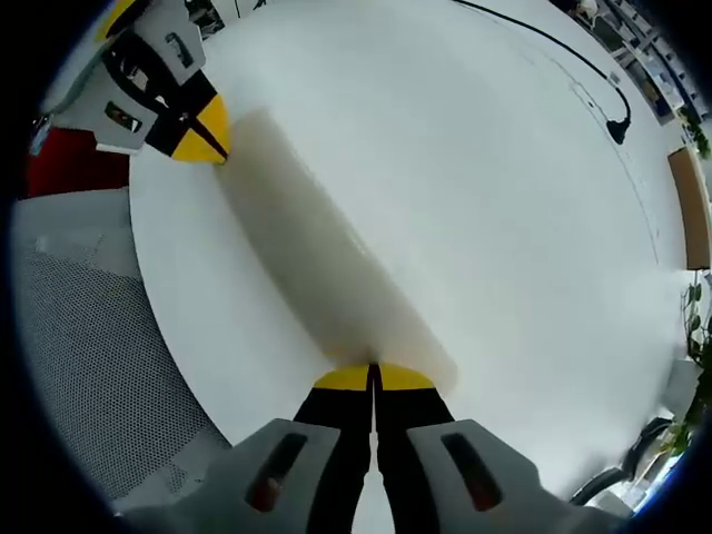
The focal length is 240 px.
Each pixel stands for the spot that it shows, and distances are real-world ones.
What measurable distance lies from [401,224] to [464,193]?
5.3 cm

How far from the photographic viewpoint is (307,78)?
17.0 cm

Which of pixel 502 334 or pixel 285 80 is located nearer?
pixel 502 334

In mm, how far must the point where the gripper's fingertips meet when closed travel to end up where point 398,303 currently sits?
38

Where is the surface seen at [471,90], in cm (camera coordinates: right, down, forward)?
(9.6, -15.8, 16.1)

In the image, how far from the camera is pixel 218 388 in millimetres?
154

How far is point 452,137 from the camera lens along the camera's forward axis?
158 millimetres

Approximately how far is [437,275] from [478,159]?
0.096 m

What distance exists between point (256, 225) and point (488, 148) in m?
0.191

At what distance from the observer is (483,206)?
15.3 cm

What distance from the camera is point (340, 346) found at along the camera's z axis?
15.1 centimetres

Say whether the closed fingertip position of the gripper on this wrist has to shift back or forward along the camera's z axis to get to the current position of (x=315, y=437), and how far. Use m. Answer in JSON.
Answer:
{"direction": "back", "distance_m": 0.077}

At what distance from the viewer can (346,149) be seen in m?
0.161

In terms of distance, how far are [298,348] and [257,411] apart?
7.6cm

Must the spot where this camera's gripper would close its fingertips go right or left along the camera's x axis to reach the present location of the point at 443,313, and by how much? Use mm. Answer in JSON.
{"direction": "right", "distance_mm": 39}

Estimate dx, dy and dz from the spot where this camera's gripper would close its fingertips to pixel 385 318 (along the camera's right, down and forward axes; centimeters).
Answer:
(0.0, -1.8, 2.3)

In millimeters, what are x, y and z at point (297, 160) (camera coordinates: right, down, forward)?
(-53, -76, 162)

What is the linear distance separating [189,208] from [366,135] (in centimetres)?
16.8

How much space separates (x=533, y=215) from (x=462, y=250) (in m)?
0.073

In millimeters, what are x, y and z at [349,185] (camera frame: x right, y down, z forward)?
(-12, -53, 159)

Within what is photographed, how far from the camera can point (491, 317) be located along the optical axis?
0.147 metres

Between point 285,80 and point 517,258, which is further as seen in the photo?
point 285,80

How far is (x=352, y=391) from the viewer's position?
82 millimetres

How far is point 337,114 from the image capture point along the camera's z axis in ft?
0.538
